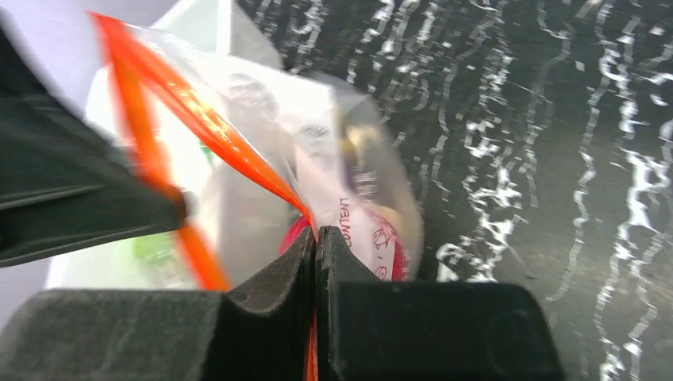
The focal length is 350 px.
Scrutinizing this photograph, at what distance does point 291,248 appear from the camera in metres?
0.116

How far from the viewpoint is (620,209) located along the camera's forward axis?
0.272 metres

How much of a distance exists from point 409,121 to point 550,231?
0.611 ft

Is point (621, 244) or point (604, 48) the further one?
point (604, 48)

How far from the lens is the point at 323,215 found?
5.28 inches

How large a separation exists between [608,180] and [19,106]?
379 millimetres

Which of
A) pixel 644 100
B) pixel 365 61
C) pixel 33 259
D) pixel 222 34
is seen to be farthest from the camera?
pixel 365 61

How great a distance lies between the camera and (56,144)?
12.9 cm

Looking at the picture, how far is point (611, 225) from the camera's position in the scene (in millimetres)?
272

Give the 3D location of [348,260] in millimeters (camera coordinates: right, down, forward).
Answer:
(3, 20, 102)

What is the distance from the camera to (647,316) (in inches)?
9.68

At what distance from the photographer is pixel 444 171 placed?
0.359 metres

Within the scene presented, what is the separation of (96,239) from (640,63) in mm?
416

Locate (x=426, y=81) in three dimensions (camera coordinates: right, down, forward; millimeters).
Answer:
(106, -133, 404)

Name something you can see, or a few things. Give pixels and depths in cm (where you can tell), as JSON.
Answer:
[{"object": "white label", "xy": [353, 222]}, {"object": "zipper", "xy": [198, 119], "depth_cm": 12.2}]

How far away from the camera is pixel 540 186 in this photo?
307 mm

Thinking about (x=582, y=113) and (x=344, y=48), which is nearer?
(x=582, y=113)

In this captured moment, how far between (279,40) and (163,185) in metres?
0.507
